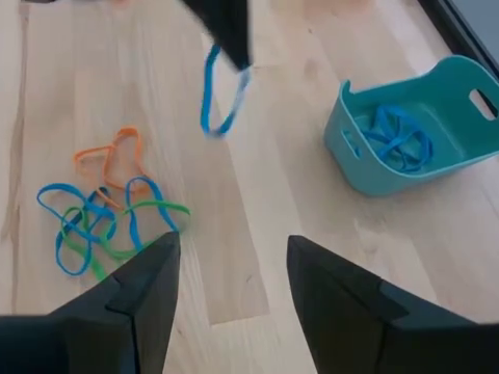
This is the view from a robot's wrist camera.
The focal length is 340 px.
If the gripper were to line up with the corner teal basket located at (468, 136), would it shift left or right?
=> right
